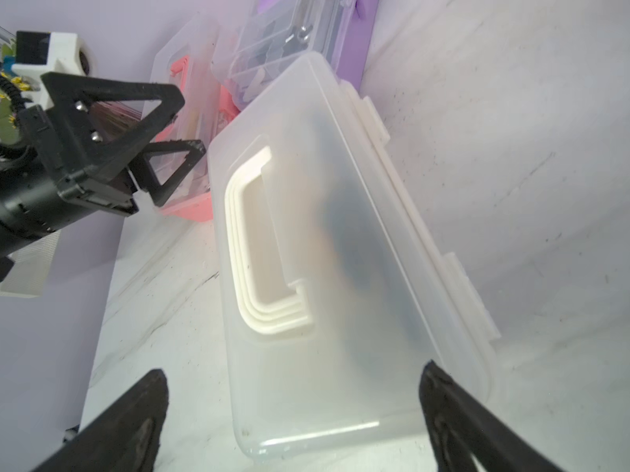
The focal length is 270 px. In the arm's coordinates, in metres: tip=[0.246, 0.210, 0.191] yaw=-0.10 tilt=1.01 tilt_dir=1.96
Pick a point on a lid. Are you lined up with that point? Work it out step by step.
Lid: pixel (348, 302)
Going straight down, the gripper lands at: (356, 371)
Error right in the image ~ -0.001 m
Error up in the image ~ 0.033 m
Image right, in the arm's axes = (cos(yaw), sin(yaw)) = (cos(-0.10), sin(-0.10)) = (0.995, -0.100)
Image up, in the arm's axes = (-sin(yaw), cos(yaw)) = (0.100, 0.995)
Move = error right * image right + error up * image up = -0.001 * (0.995, -0.100) + 0.033 * (0.100, 0.995) = (0.002, 0.033) m
New position = tip + move = (0.246, 0.210) + (0.002, 0.033) = (0.248, 0.243) m
Distance to move = sqrt(0.002**2 + 0.033**2) = 0.033 m
Lined up (within 0.02 m)? 0.033 >= 0.02, so no
